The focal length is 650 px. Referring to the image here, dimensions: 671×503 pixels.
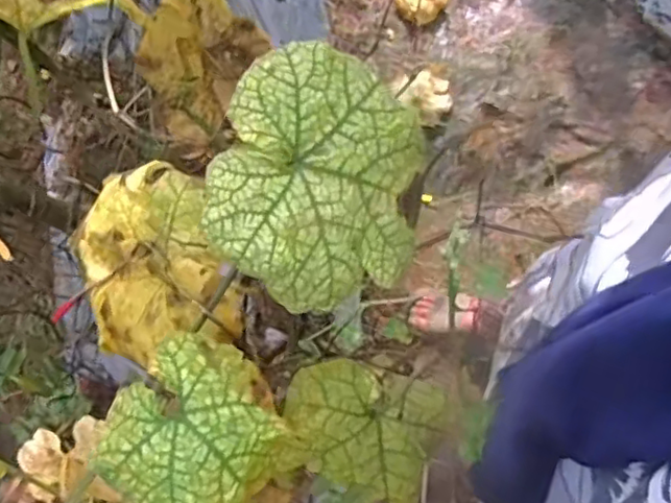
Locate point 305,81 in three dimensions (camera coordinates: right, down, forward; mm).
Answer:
(-14, -80, 305)

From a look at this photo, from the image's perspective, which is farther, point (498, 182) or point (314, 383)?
point (498, 182)

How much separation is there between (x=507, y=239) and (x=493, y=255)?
0.046 metres

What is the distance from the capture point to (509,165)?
1.408m

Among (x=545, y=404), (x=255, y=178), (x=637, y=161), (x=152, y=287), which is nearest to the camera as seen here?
(x=545, y=404)

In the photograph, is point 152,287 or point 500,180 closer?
point 152,287

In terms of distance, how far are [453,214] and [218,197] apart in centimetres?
113.7

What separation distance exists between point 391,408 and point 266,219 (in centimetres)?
22.8

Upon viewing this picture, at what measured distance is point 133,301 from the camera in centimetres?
41.1

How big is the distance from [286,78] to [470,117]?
46.82 inches

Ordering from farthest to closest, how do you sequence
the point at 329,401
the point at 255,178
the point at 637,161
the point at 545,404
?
the point at 637,161 > the point at 329,401 > the point at 255,178 > the point at 545,404

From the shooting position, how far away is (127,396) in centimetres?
30.4

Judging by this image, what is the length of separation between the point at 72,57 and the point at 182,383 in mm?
348

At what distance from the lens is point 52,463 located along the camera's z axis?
470mm

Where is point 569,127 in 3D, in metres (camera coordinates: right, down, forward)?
(0.511, -0.271, 1.421)

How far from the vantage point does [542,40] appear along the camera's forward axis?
1433mm

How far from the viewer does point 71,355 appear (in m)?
0.613

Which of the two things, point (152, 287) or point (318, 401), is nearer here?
point (152, 287)

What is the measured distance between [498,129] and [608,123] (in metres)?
0.237

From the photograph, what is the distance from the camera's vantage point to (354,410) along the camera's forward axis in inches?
17.85

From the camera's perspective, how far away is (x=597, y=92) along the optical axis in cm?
142.6

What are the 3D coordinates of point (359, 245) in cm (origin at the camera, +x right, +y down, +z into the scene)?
(1.2, -0.3, 32.3)

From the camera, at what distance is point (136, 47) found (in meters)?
0.544
